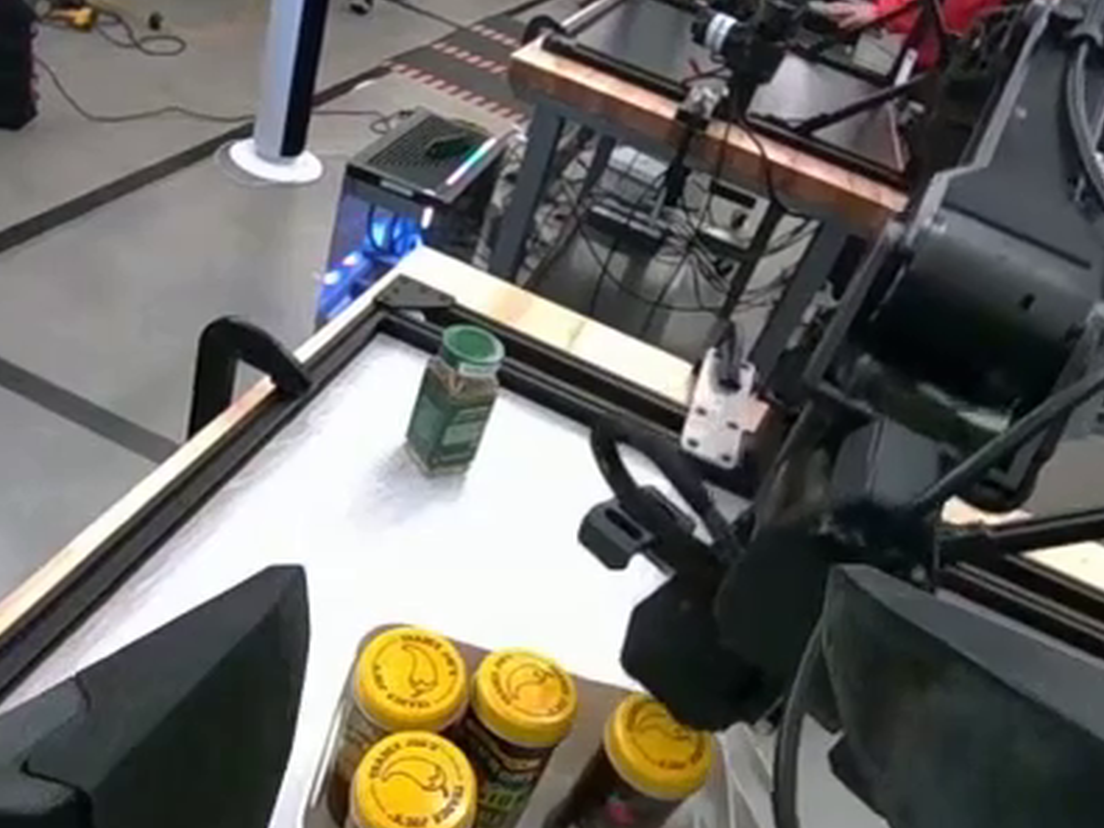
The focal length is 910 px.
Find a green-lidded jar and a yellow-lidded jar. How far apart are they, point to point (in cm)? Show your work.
Green-lidded jar: at (461, 388), depth ≈ 63.2 cm
Yellow-lidded jar: at (411, 818), depth ≈ 34.7 cm
Offset across the image ≈ 18.6 cm
Depth offset = 63.2 − 34.7 = 28.5 cm
Straight-line distance = √(offset across the image² + depth offset²) = √(18.6² + 28.5²) = 34.0 cm
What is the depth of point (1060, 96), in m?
0.363
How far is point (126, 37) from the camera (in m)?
3.442
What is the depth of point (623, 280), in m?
2.654
